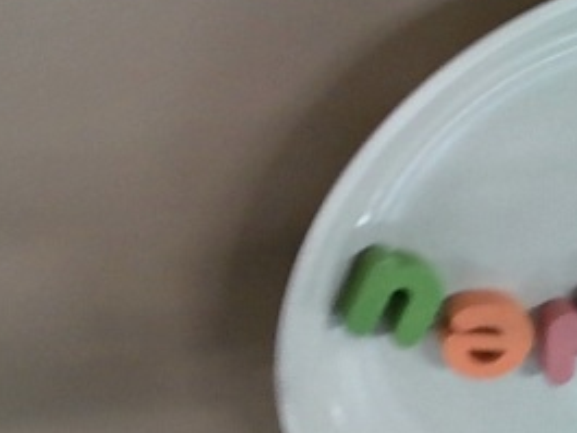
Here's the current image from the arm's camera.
Q1. Please tell me the depth of the spot at pixel [199, 333] as seen from the camera. Use mm. Format: JSON
A1. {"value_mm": 230}

Q2. what is distance of the spot at pixel [284, 397] to the camera
Use mm. Format: JSON
A2. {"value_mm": 210}

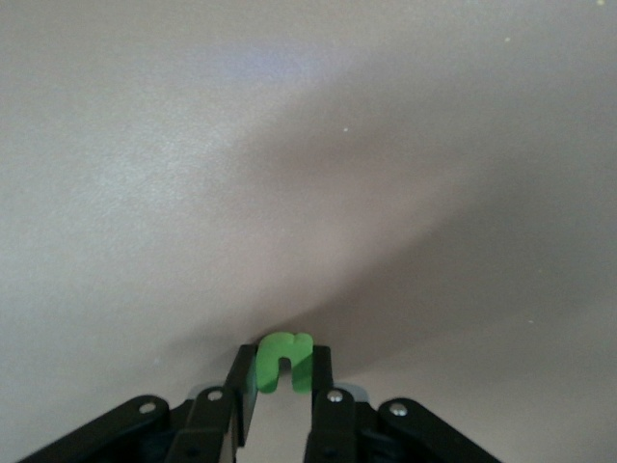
Q3. Please tell me the depth of the spot at pixel [67, 229] as seen from the camera. Use mm. Format: JSON
A3. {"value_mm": 153}

Q4. what is distance of the spot at pixel [54, 86] to the camera
Use mm. Format: JSON
A4. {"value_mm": 141}

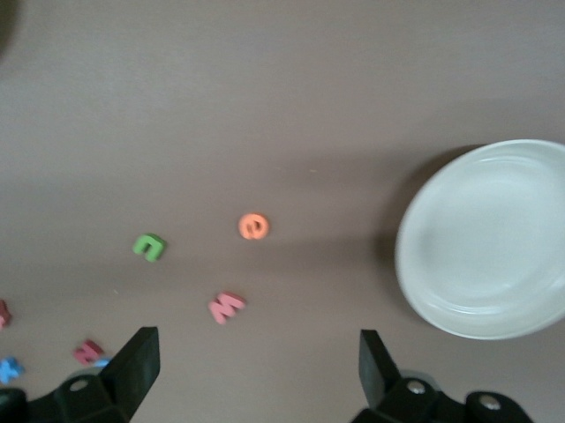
Q5. Please tell me the depth of the spot at pixel [510, 111] as seen from the camera. Use mm. Format: JSON
A5. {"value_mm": 304}

Q6. what is distance of the spot at pixel [508, 218] to the camera
Use mm. Format: JSON
A6. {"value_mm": 327}

